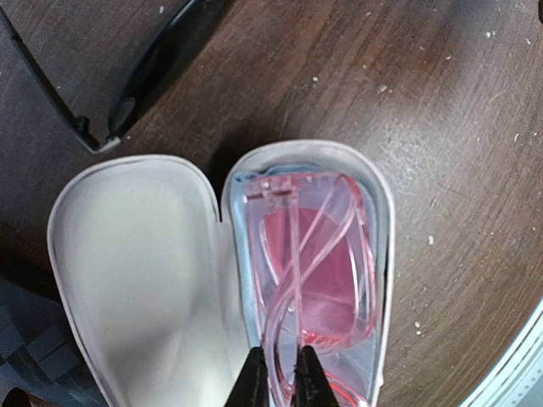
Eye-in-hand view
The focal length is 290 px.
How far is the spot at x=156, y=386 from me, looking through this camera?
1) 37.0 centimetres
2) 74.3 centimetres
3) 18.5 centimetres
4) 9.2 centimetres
4
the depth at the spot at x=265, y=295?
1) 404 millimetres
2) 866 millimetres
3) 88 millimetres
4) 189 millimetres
3
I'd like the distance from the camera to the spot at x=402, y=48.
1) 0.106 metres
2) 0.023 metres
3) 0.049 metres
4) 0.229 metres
1
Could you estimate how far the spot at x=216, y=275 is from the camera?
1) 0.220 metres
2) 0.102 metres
2
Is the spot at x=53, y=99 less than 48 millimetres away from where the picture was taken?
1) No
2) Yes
1
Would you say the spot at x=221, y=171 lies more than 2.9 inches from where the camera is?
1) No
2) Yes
2
